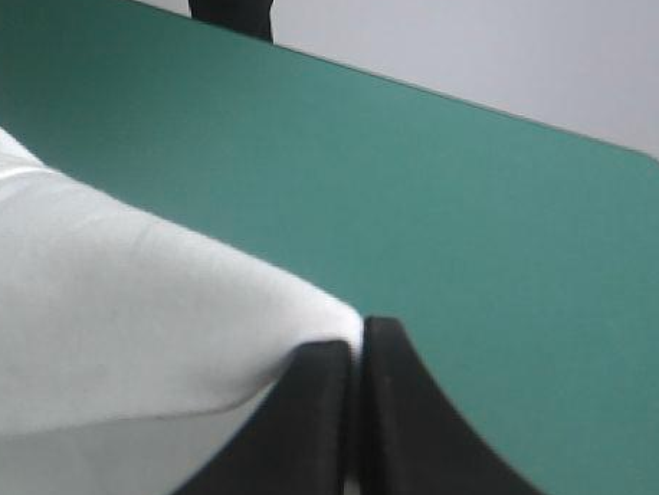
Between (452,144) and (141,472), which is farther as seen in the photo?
(452,144)

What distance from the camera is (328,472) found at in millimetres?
78

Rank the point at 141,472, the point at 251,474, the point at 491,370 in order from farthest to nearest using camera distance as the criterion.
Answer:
the point at 491,370
the point at 141,472
the point at 251,474

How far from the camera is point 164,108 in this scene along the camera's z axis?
19.88 inches

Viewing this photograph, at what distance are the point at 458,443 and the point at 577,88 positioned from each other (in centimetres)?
173.1

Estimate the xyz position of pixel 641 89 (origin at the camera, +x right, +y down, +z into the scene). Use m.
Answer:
(0.772, -0.390, 1.727)

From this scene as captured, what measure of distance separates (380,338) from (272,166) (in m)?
0.411

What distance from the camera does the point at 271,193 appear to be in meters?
0.502

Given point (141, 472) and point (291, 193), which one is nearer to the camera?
point (141, 472)

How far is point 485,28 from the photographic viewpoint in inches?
65.60

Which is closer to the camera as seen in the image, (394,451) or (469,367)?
(394,451)

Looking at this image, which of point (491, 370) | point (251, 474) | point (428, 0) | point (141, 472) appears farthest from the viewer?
point (428, 0)

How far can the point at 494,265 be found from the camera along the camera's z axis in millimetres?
531

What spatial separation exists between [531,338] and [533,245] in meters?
0.077

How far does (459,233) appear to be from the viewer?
0.534 m

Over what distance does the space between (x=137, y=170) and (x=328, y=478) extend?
0.430 metres

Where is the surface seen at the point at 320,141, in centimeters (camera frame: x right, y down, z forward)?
(-0.7, -8.0, 53.2)

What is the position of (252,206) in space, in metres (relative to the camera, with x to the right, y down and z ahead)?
(-0.053, -0.029, 0.493)

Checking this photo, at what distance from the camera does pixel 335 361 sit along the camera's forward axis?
0.102 metres

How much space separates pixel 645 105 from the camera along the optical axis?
5.595 feet

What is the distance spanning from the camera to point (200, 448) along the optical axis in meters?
0.414

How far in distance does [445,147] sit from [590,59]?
1344 millimetres

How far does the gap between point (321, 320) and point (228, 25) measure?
3.661 ft
